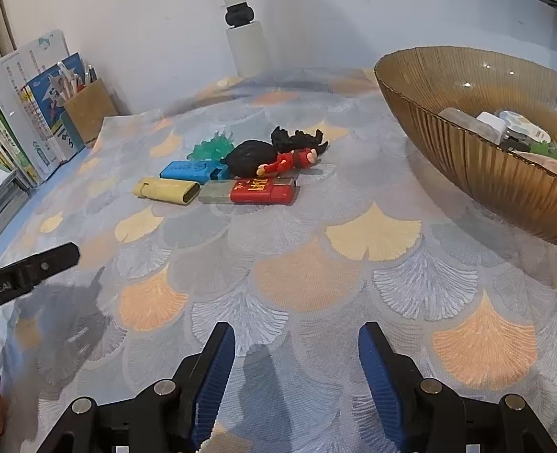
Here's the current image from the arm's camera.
the surface at x=499, y=81 range from camera: 0.208 m
depth of the surface at x=151, y=403: 0.062 m
distance between the surface at x=330, y=181 and the surface at x=475, y=385: 0.165 m
the surface at x=409, y=126 depth: 0.141 m
farther object (the surface at x=330, y=181 | the surface at x=475, y=385): The surface at x=330, y=181
nearest pick (the surface at x=336, y=333, the surface at x=435, y=227): The surface at x=336, y=333
distance the surface at x=336, y=333 to the surface at x=409, y=126: 0.113 m
